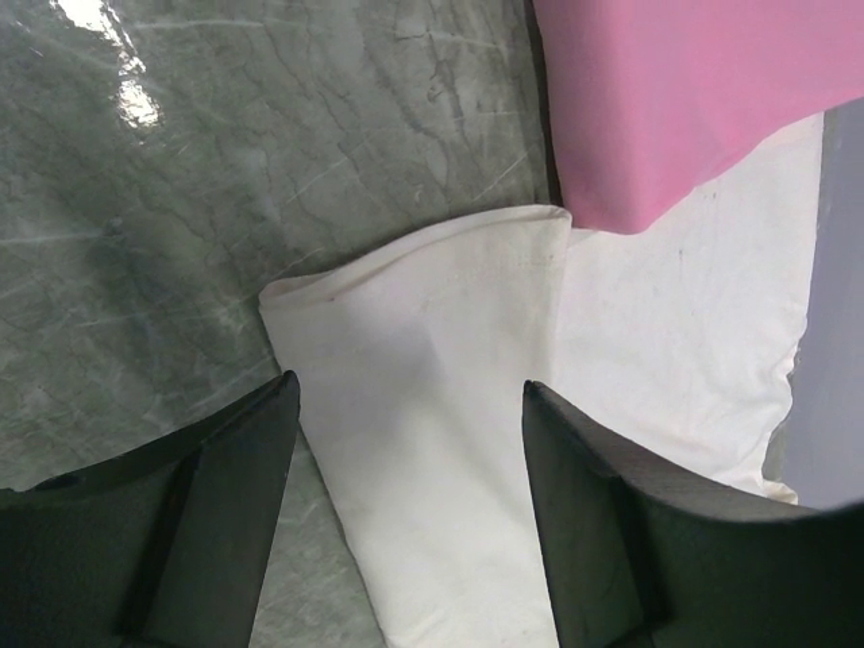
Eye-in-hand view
Operator: What lateral offset do the fingertips have to make up to be aligned with the cloth at (x=667, y=88)?
Robot: right by 87 mm
Operator: Along the approach direction, how far must the gripper still advance to reach the cloth at (x=667, y=88)?
Robot: ~100 mm
